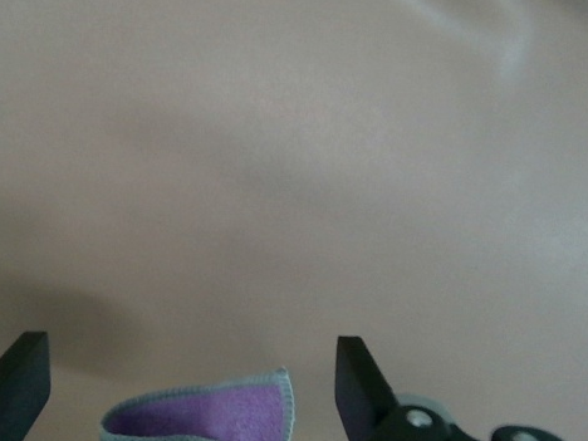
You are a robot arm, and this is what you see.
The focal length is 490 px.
Q: Advance the TCP 15cm along its approach direction: would it remain short of the towel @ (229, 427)?
A: no
Q: Give the lateral move that would center the gripper on the towel. Answer in a sentence.
A: The left/right displacement of the towel relative to the tool tip is 1.3cm right.
Q: how much up/down does the arm need to go, in the gripper frame, to face the towel straight on
Answer in a sentence.
A: Looking through the wrist camera, the vertical separation between the gripper's forward line and the towel is 6.3cm down.
